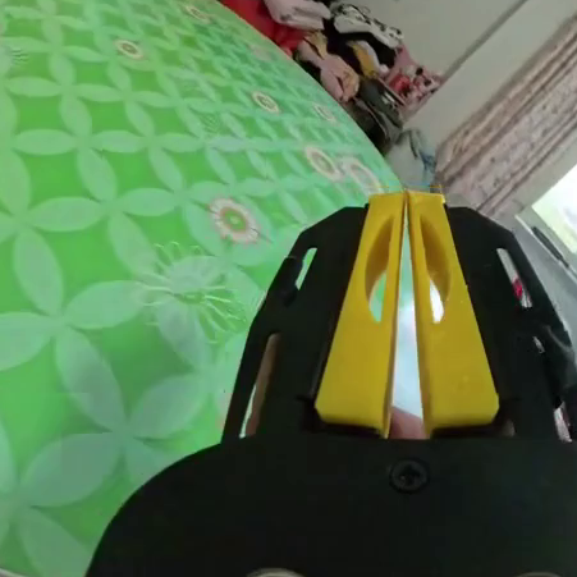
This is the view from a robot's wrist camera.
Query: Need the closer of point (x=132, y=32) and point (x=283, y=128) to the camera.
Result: Point (x=132, y=32)
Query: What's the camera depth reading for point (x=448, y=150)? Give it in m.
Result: 2.11 m
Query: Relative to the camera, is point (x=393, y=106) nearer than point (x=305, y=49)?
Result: No
